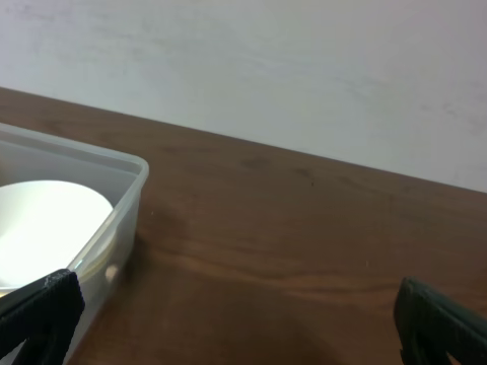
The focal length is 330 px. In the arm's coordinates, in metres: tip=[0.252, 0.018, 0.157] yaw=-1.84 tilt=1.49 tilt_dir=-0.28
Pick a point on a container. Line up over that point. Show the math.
Container: pixel (23, 155)
Spot straight below the gripper: below the picture
Offset right in the picture: about -0.184 m
Offset up in the picture: about 0.204 m
Picture right, in the arm's axes = (cos(yaw), sin(yaw)) = (cos(-1.84), sin(-1.84)) = (-0.266, -0.964)
Picture up, in the arm's axes = (-sin(yaw), cos(yaw)) = (0.964, -0.266)
Move = offset right * picture right + offset up * picture up = -0.184 * (-0.266, -0.964) + 0.204 * (0.964, -0.266) = (0.246, 0.123) m
Goal = tip + move = (0.252, 0.018) + (0.246, 0.123) = (0.498, 0.141) m
Length of the move = sqrt(0.246^2 + 0.123^2) = 0.275 m
Lined up to begin with (within 0.02 m)? 0.275 >= 0.02, so no
